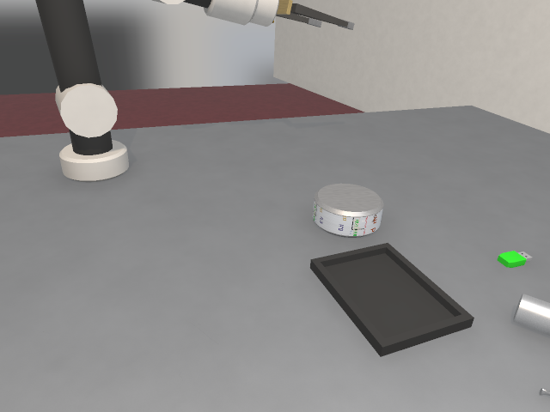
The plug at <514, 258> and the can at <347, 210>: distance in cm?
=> 18.7 centimeters
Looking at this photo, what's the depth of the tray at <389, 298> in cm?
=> 40.5 centimeters
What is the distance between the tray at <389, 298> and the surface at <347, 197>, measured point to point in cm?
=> 15.1 centimeters
